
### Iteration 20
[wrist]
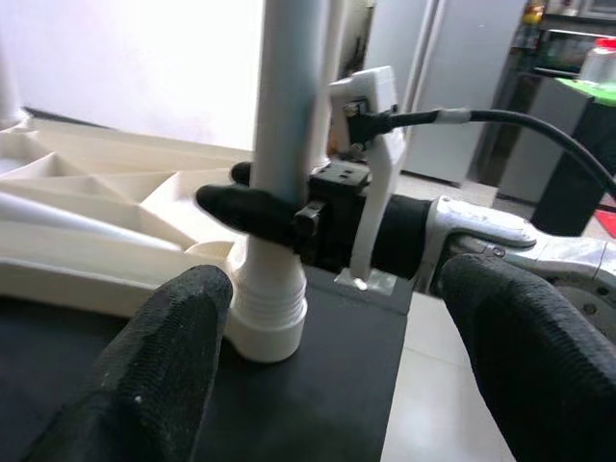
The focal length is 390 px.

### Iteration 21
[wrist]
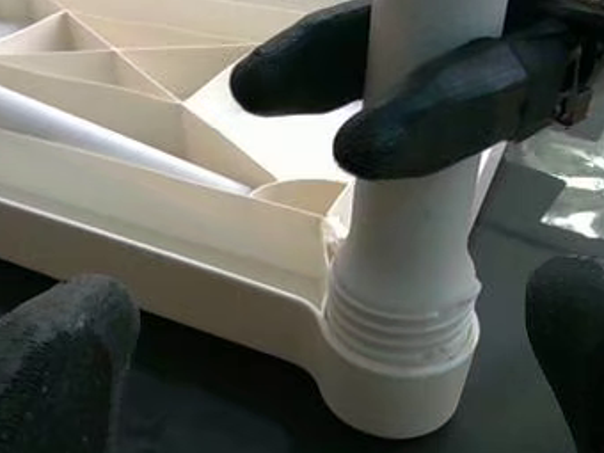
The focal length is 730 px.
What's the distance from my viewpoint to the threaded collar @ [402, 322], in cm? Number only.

24.6

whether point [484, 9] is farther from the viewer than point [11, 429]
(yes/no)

yes

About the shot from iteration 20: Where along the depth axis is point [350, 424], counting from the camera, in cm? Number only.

26.2

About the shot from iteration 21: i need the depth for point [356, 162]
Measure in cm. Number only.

18.4

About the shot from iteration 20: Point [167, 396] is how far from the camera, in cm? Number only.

6.2

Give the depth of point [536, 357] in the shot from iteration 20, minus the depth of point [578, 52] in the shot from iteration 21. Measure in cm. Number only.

-14.3

